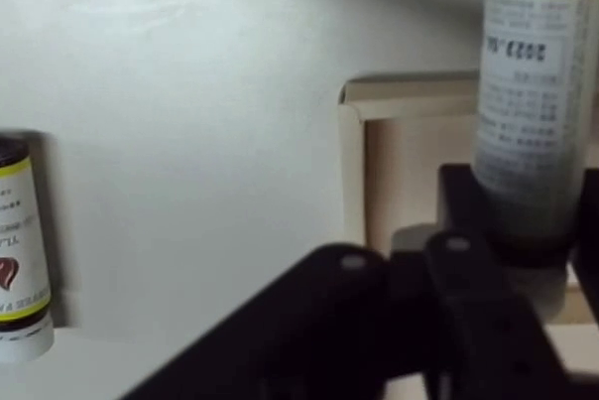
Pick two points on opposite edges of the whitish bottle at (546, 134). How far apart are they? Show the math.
True size ≈ 2.3 cm
Endpoints: (477, 128), (588, 139)
Size in pixels = √((588 − 477)² + (139 − 128)²) = 112 px
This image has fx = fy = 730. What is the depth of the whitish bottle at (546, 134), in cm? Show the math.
Depth = focal length × true size / size in pixels = 730 × 2.3 / 112 = 15.0 cm
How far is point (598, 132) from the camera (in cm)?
26.1
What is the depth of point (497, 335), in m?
0.095
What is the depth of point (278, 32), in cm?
24.5
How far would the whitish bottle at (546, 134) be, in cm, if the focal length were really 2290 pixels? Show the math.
Depth = focal length × true size / size in pixels = 2290 × 2.3 / 112 = 47.0 cm
